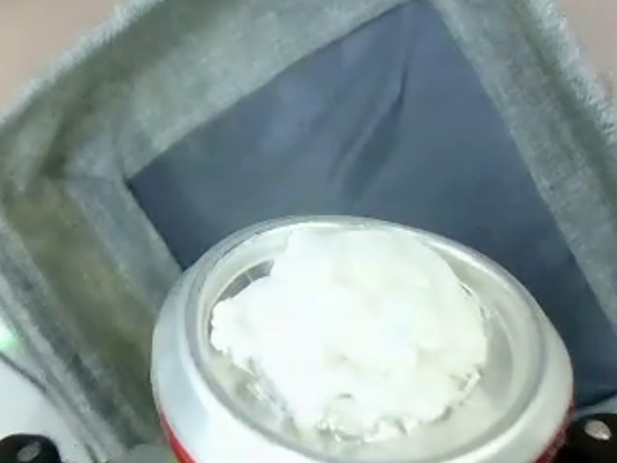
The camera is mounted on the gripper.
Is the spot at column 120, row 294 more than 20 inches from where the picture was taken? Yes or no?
No

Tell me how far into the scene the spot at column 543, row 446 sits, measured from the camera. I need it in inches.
3.7 inches

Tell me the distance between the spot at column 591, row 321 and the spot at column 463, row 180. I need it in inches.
3.4 inches

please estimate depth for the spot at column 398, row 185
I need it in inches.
11.3 inches

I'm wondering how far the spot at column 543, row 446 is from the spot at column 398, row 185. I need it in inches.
7.9 inches

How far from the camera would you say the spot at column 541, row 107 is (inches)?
10.3 inches

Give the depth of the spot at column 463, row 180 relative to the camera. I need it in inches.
11.0 inches

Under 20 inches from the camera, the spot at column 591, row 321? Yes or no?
Yes

